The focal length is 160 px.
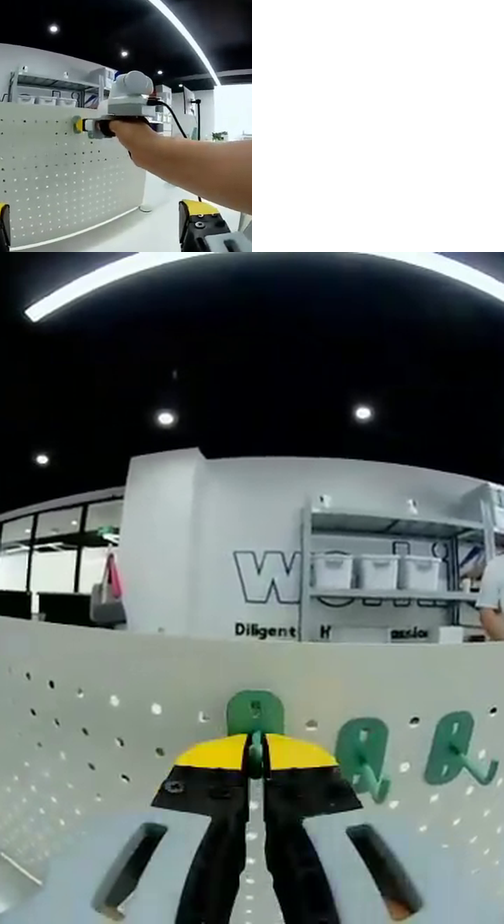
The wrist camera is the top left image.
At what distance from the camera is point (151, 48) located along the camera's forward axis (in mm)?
3431

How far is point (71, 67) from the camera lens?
3.025 m

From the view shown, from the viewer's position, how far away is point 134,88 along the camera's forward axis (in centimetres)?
24.5

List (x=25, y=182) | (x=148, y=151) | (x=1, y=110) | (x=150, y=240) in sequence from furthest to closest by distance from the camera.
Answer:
1. (x=150, y=240)
2. (x=25, y=182)
3. (x=1, y=110)
4. (x=148, y=151)

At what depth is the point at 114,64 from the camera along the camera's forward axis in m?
3.929

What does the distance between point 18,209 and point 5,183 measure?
7.2 centimetres

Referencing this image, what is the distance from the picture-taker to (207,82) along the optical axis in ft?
16.555

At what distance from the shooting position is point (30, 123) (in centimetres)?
29.6

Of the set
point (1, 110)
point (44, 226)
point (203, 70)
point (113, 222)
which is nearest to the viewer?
point (1, 110)

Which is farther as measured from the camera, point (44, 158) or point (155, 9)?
point (155, 9)

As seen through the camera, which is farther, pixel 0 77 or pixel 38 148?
pixel 0 77

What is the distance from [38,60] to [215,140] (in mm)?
4329

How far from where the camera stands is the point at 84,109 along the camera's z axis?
0.401 m

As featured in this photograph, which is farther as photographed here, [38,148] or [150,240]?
[150,240]

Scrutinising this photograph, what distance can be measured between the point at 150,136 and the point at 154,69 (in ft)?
15.611

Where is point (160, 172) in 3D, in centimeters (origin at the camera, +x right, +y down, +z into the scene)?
(5.1, 6.5, 22.2)

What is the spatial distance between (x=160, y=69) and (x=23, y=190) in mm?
4833

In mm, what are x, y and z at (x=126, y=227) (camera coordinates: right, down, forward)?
(18, 329, 450)

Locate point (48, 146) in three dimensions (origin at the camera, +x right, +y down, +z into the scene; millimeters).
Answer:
(-174, 46, 327)

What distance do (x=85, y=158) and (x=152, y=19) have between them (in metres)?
2.925

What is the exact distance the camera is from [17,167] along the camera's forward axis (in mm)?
271

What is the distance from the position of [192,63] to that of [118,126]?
468.7 cm

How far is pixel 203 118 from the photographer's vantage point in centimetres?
528.6
